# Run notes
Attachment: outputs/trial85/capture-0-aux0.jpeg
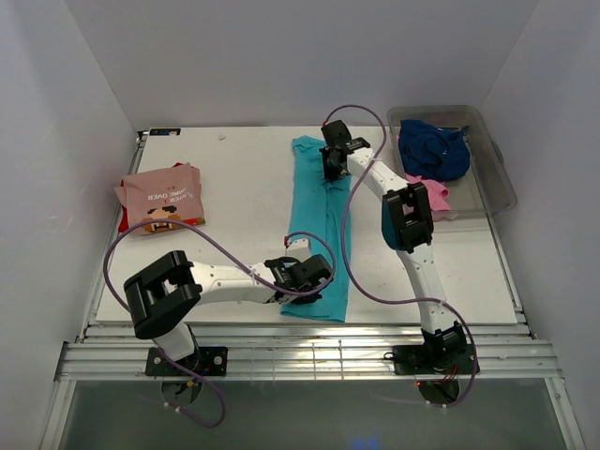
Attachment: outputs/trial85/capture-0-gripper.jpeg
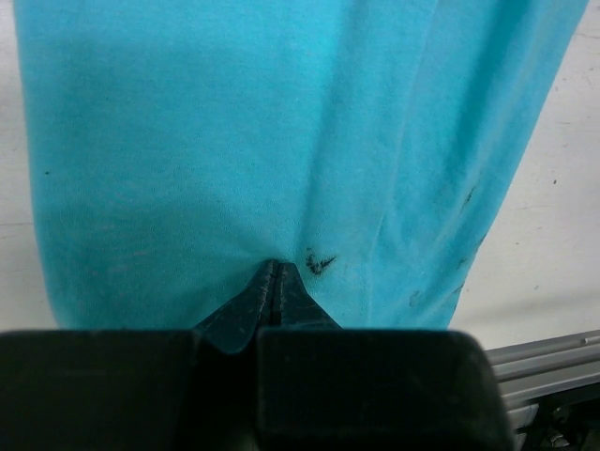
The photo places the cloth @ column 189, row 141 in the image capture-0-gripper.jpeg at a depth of 4.7 inches.
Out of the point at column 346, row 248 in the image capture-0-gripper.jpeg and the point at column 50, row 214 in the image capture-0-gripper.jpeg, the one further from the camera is the point at column 346, row 248 in the image capture-0-gripper.jpeg.
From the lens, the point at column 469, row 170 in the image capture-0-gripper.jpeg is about 5.9 inches away.
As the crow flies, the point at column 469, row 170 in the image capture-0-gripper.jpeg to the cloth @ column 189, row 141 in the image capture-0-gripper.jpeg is 4.4 inches.
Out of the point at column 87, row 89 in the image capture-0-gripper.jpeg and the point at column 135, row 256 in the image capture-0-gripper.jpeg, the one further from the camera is the point at column 135, row 256 in the image capture-0-gripper.jpeg.
